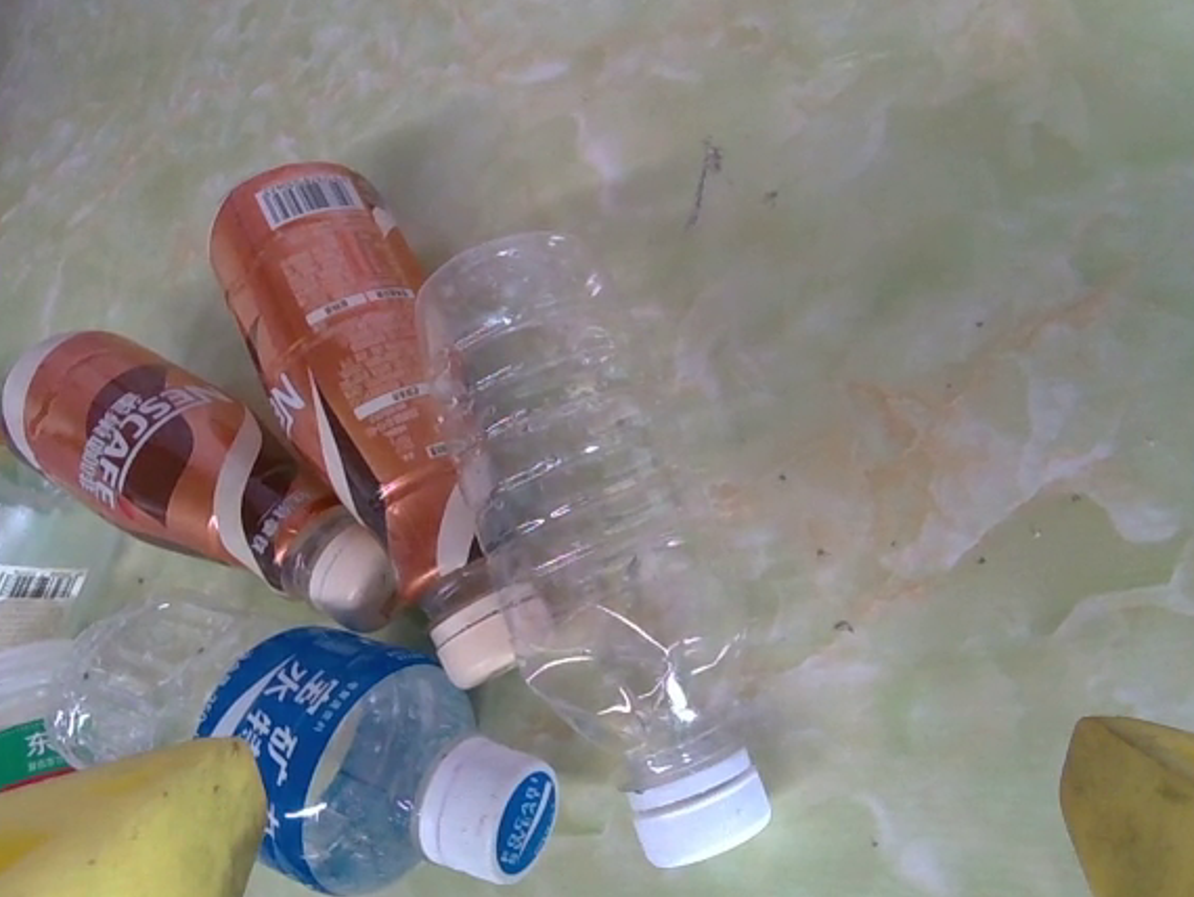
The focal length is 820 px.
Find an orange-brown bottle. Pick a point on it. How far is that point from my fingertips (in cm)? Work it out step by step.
Where the fingertips would meet: at (660, 769), depth ≈ 9.3 cm
Orange-brown bottle: at (151, 447), depth ≈ 25.8 cm
Ahead = object depth - fingertip depth = 25.8 - 9.3 = 16.5 cm
Right of the fingertips ≈ -15.9 cm
Down from the fingertips ≈ -3.7 cm
Distance = sqrt(ahead^2 + right^2 + down^2) = sqrt(16.5^2 + (-15.9)^2 + (-3.7)^2) = 23.2 cm
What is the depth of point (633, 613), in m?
0.194
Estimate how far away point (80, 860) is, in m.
0.067
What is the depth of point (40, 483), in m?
0.311
